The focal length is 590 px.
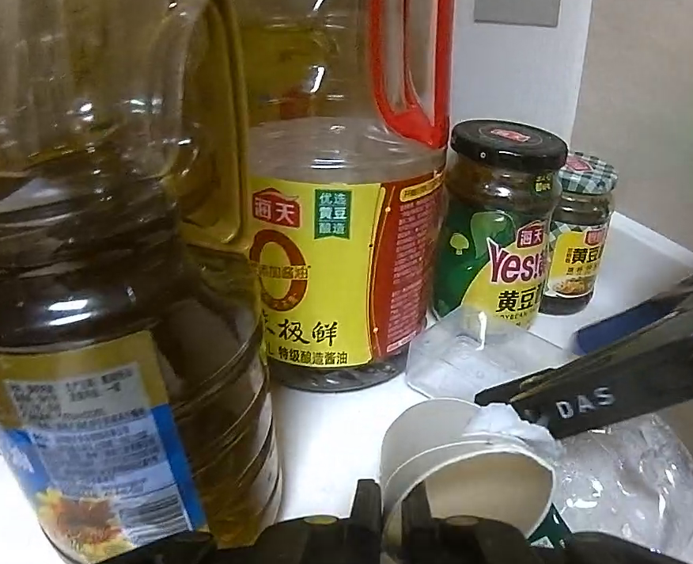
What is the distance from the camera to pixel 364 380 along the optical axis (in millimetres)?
311

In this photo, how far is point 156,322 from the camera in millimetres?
147

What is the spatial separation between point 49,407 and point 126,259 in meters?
0.046

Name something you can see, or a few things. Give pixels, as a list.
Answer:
- white paper cup (467,474)

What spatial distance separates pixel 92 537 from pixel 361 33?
21.9 cm

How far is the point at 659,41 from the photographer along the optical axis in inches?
12.95

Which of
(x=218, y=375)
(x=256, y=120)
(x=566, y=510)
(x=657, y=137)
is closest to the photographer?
(x=218, y=375)

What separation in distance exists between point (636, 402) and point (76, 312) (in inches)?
6.60

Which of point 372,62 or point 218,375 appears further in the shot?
point 372,62

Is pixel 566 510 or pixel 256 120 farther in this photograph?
pixel 256 120

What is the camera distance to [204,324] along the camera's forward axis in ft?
0.537

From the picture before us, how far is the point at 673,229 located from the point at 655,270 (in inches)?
1.25

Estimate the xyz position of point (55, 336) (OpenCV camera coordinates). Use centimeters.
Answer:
(-7.3, 1.2, 13.5)

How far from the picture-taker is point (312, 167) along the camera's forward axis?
0.820 ft

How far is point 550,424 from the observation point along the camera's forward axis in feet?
0.618

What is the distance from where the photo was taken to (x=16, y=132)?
0.121 m

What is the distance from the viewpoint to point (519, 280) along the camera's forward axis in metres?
0.324

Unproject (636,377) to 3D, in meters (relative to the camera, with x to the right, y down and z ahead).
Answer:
(0.092, 0.029, 0.169)
